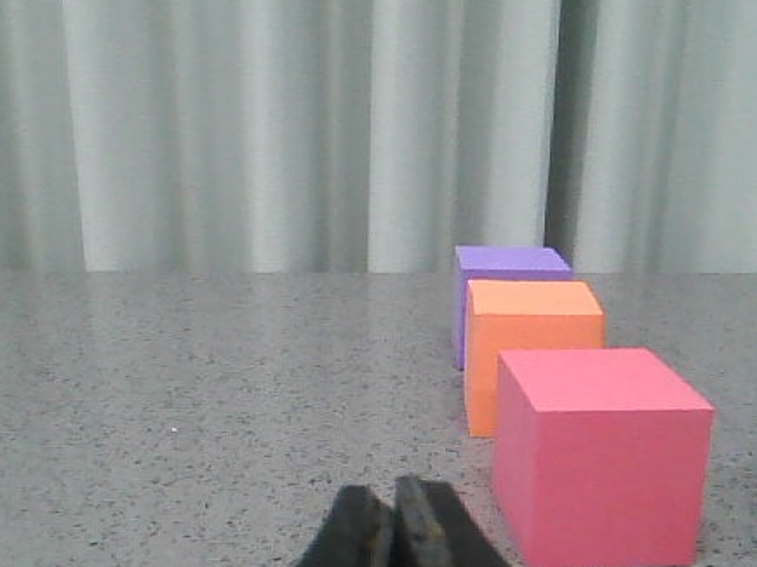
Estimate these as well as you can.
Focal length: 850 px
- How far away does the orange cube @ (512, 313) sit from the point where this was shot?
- 38.6 cm
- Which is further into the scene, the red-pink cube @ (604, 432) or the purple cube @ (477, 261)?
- The purple cube
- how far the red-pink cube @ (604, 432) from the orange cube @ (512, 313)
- 11.1 cm
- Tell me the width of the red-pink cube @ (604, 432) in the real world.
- 8.0 cm
